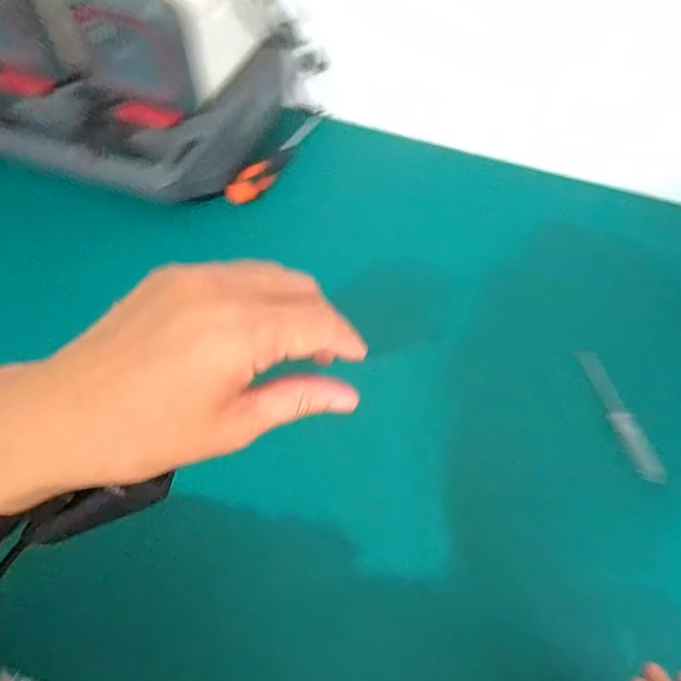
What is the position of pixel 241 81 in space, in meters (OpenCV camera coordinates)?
(-0.098, -0.255, 0.419)

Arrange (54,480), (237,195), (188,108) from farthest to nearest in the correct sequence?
(237,195) > (188,108) > (54,480)

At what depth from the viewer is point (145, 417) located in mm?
142

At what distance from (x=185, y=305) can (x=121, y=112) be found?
37.1cm

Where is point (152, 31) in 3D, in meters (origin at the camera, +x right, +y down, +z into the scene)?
(-0.157, -0.258, 0.355)

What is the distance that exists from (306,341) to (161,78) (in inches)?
13.92

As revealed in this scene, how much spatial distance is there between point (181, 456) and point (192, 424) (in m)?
0.017

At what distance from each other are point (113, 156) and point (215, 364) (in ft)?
1.306

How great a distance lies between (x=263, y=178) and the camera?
0.451 meters

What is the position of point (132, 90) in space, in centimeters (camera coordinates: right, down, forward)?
(-19.2, -23.1, 39.4)

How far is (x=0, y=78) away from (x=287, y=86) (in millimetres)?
293

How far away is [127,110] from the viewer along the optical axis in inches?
16.02

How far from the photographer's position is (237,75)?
1.359ft

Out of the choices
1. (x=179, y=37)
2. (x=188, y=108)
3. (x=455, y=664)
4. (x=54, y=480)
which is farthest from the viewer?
(x=455, y=664)

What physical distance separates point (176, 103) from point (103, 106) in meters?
0.076

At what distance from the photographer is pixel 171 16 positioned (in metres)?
0.342

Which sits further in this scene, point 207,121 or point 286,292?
point 207,121

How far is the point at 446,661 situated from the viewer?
643mm

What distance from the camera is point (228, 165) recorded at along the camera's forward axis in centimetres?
42.3

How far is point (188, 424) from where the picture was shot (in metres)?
0.149

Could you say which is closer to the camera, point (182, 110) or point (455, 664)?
point (182, 110)

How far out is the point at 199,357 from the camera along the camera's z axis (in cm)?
13.8

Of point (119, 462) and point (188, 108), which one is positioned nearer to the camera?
point (119, 462)
